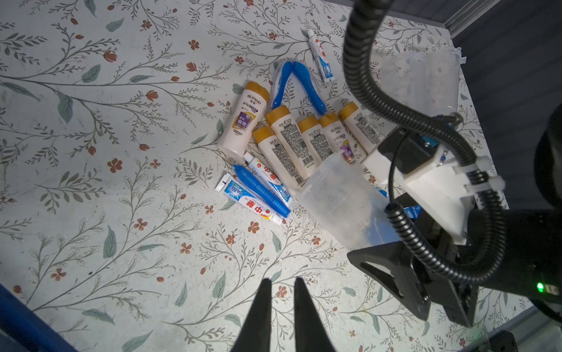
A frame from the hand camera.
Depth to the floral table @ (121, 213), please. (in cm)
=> Approximately 24.5 cm.
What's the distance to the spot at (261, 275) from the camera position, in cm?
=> Roughly 28.1 cm.
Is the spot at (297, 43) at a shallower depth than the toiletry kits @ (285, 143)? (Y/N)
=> N.
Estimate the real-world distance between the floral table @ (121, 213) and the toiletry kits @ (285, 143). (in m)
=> It comes to 0.234 m.
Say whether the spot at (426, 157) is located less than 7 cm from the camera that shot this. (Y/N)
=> N.
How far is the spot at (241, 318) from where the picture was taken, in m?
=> That's 0.262 m.
